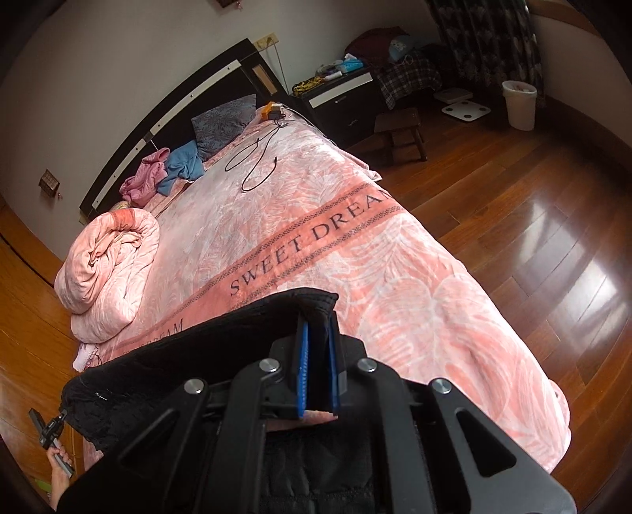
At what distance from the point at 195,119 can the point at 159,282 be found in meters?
1.19

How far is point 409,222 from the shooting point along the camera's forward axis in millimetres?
407

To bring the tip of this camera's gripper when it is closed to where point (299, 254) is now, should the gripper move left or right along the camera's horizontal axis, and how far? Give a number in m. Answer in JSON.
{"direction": "left", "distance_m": 0.036}

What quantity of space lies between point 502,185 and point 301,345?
117.6 cm

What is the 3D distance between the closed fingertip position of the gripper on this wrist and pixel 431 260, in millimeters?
275

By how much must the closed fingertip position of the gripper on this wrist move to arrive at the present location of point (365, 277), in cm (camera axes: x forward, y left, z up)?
(24.6, -7.4, 0.6)

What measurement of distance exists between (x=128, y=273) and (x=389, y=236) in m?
0.96

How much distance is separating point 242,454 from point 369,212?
45.5 centimetres

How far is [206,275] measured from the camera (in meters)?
0.58

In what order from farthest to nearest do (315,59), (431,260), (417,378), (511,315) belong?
(315,59), (511,315), (431,260), (417,378)

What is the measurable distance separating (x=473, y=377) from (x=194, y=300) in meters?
0.60

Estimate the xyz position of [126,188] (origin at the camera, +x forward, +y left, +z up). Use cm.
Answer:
(132.6, 141.7, 52.0)

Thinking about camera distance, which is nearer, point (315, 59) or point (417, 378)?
point (417, 378)

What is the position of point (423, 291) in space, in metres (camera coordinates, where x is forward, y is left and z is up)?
(0.317, -0.151, -0.047)

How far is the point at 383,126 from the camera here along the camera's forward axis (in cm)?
109.4

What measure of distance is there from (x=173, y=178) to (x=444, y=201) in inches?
57.89

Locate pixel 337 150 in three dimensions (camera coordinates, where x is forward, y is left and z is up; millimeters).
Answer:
(721, -67, 346)

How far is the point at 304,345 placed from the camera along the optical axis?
0.09 metres

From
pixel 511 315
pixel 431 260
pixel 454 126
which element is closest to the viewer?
pixel 431 260

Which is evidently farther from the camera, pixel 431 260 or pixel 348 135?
pixel 348 135

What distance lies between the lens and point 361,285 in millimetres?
369

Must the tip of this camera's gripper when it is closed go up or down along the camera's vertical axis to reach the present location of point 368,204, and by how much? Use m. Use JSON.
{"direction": "up", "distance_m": 0.146}

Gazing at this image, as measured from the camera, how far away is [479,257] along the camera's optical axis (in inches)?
28.68

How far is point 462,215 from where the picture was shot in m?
0.85

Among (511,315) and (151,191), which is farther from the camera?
(151,191)

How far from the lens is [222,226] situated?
0.69 m

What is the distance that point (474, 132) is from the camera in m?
1.08
